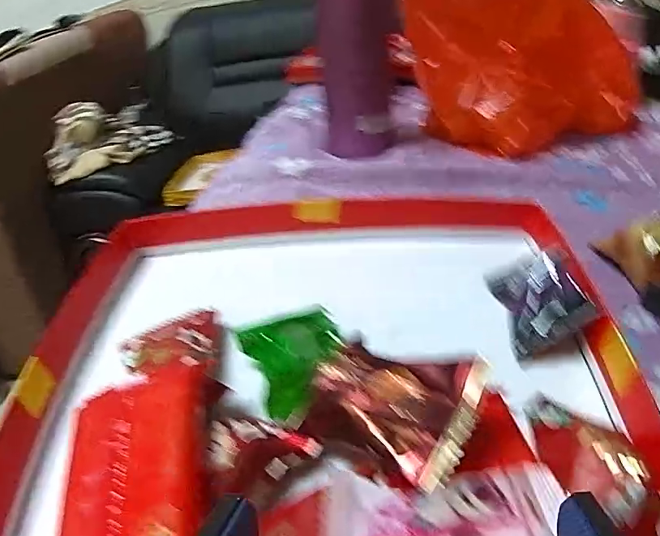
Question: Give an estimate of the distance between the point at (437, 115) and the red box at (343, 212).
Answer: 21.7 centimetres

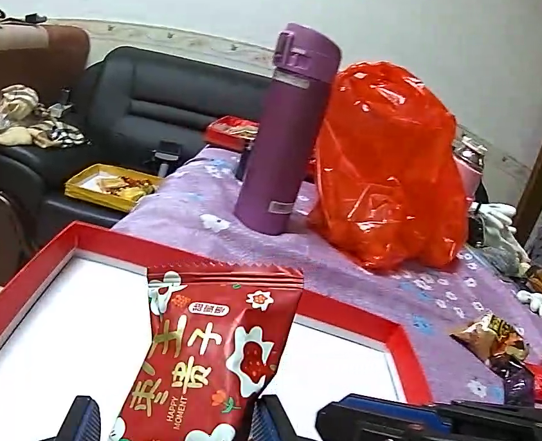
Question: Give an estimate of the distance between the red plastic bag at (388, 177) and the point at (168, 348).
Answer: 40.6 centimetres

